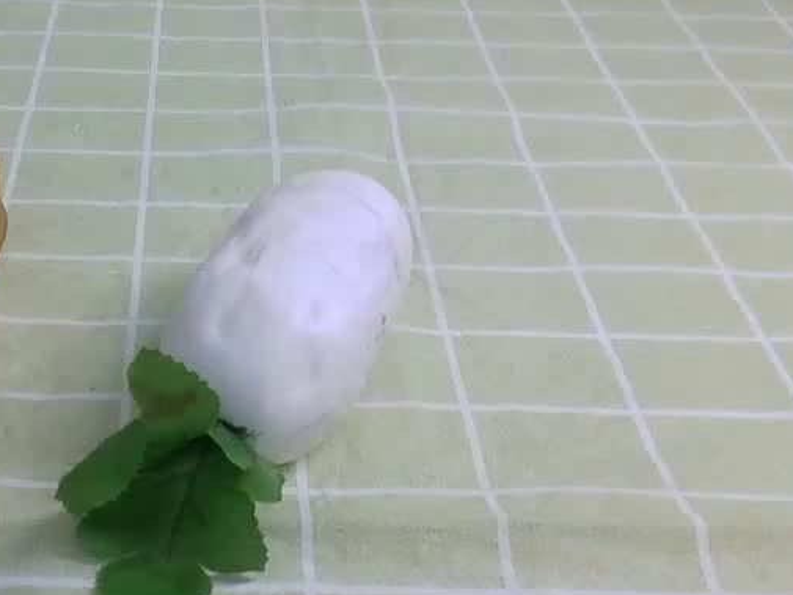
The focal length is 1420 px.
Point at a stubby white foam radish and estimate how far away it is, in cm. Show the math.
Pixel: (294, 291)
Endpoints: (223, 240), (372, 362)
Size in the image = sqrt((372 - 223)^2 + (362 - 240)^2) = 193 px
Physical size ≈ 5.0 cm
Depth = focal length * physical size / size in the image = 1420 * 5.0 / 193 = 36.8 cm
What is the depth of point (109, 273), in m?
0.457
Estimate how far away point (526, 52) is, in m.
0.619
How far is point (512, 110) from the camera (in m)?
0.568
